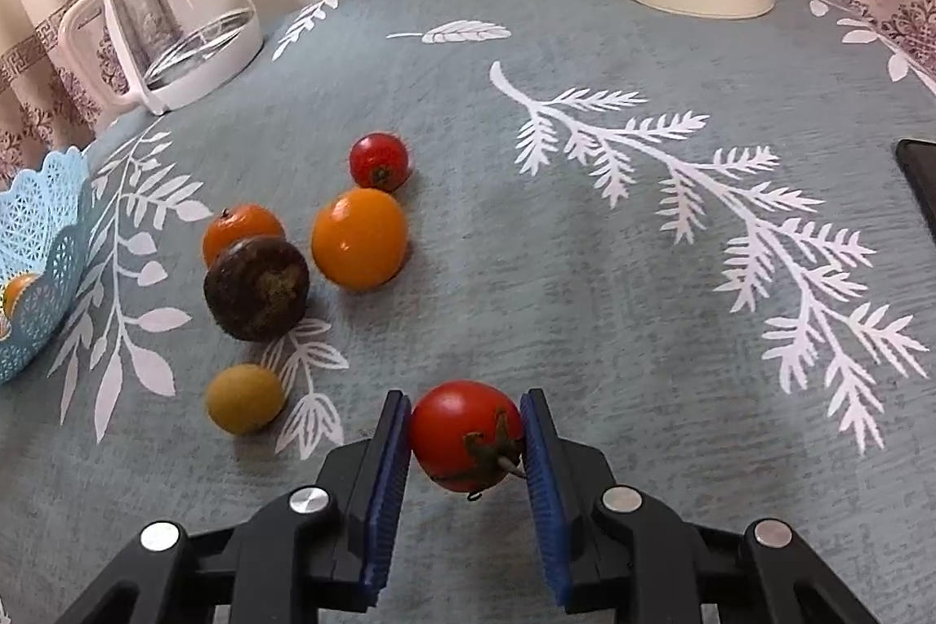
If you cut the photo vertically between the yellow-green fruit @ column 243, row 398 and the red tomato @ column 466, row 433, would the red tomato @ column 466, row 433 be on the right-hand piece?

yes

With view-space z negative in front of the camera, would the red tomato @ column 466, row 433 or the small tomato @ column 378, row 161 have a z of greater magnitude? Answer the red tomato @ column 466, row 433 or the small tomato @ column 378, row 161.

the small tomato

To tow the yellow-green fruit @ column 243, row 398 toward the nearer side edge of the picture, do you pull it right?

no

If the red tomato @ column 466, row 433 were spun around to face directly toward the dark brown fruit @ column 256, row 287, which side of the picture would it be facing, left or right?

left

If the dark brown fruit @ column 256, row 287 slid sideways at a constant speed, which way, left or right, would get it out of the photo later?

right

